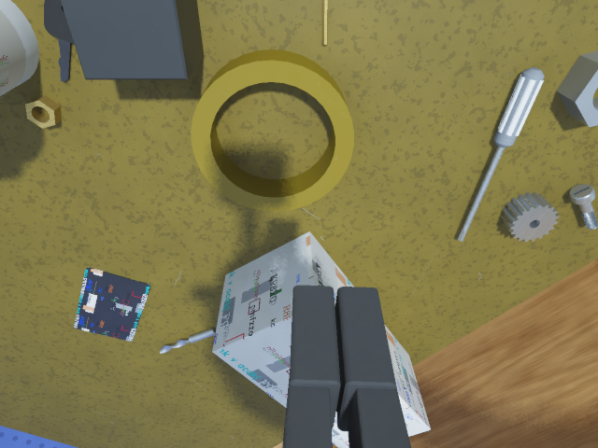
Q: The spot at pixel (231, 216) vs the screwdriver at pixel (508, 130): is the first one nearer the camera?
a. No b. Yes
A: a. No
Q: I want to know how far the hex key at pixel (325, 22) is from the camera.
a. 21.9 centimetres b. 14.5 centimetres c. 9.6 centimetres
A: a. 21.9 centimetres
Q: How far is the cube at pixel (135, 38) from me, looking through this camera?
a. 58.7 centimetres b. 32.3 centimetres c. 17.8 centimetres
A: c. 17.8 centimetres
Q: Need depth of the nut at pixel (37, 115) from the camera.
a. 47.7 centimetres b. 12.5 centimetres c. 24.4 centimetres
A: c. 24.4 centimetres
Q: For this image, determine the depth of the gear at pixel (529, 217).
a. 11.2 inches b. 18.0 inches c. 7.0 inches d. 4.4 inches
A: a. 11.2 inches
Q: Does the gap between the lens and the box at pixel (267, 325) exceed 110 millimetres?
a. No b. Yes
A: b. Yes
